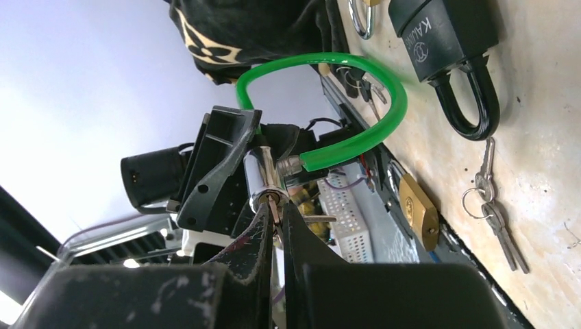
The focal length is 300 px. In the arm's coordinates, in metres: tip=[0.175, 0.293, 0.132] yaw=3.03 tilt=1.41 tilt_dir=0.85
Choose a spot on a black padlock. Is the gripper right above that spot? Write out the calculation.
Black padlock: pixel (447, 31)
Going straight down, the gripper lands at: (519, 143)
Error right in the picture ≈ -0.059 m
Error up in the picture ≈ -0.002 m
Picture right, in the arm's axes = (cos(yaw), sin(yaw)) = (cos(3.03), sin(3.03)) = (-0.994, 0.111)
Picture up, in the arm's axes = (-sin(yaw), cos(yaw)) = (-0.111, -0.994)
Move = error right × picture right + error up × picture up = -0.059 × (-0.994, 0.111) + (-0.002) × (-0.111, -0.994) = (0.059, -0.005) m
Target = tip + move = (0.175, 0.293) + (0.059, -0.005) = (0.234, 0.288) m
Distance to move = √(0.059² + (-0.005)²) = 0.059 m
Lined up (within 0.02 m)? 0.059 ≥ 0.02, so no
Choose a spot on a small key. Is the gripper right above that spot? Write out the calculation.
Small key: pixel (483, 178)
Going straight down, the gripper lands at: (519, 143)
Error right in the picture ≈ 0.027 m (measured in the arm's xy plane; from this camera angle, the point appears left of the landing spot)
Error up in the picture ≈ -0.030 m
Picture right, in the arm's axes = (cos(yaw), sin(yaw)) = (cos(3.03), sin(3.03)) = (-0.994, 0.111)
Picture up, in the arm's axes = (-sin(yaw), cos(yaw)) = (-0.111, -0.994)
Move = error right × picture right + error up × picture up = 0.027 × (-0.994, 0.111) + (-0.030) × (-0.111, -0.994) = (-0.024, 0.033) m
Target = tip + move = (0.175, 0.293) + (-0.024, 0.033) = (0.151, 0.326) m
Distance to move = √((-0.024)² + 0.033²) = 0.041 m
Lined up (within 0.02 m)? 0.041 ≥ 0.02, so no
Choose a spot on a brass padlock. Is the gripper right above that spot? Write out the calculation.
Brass padlock: pixel (418, 208)
Going straight down, the gripper lands at: (519, 143)
Error right in the picture ≈ 0.081 m (measured in the arm's xy plane; from this camera angle, the point appears left of the landing spot)
Error up in the picture ≈ -0.119 m
Picture right, in the arm's axes = (cos(yaw), sin(yaw)) = (cos(3.03), sin(3.03)) = (-0.994, 0.111)
Picture up, in the arm's axes = (-sin(yaw), cos(yaw)) = (-0.111, -0.994)
Move = error right × picture right + error up × picture up = 0.081 × (-0.994, 0.111) + (-0.119) × (-0.111, -0.994) = (-0.067, 0.127) m
Target = tip + move = (0.175, 0.293) + (-0.067, 0.127) = (0.108, 0.420) m
Distance to move = √((-0.067)² + 0.127²) = 0.144 m
Lined up (within 0.02 m)? 0.144 ≥ 0.02, so no
